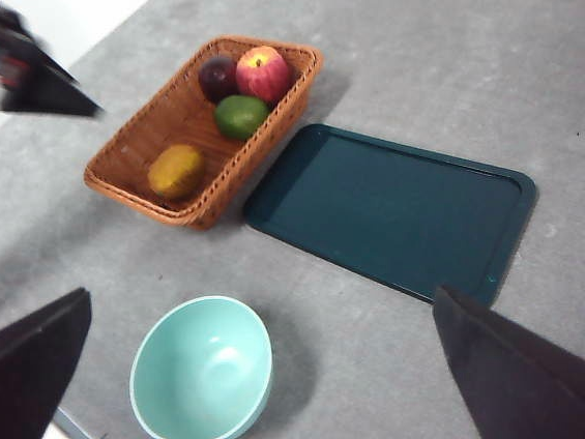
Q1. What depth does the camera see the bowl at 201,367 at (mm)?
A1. Roughly 426 millimeters.

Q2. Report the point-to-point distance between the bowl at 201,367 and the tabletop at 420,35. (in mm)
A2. Around 510 millimeters, point to point.

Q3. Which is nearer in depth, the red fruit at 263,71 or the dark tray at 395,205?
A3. That would be the dark tray.

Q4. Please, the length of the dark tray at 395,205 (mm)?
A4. It's about 270 millimeters long.

